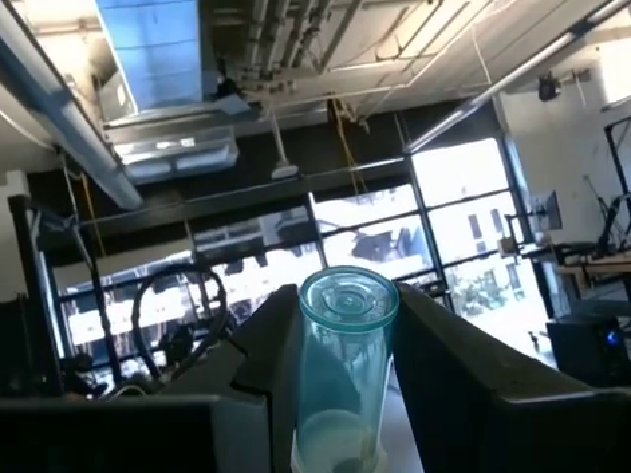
### How far does the camera sit from pixel column 373, row 324 (meters)?
0.10 m.

### What distance separates pixel column 528, row 113 from the camera (meters)?
4.95 m.

### depth of pixel column 216, row 97
(in meters)
3.76 m.

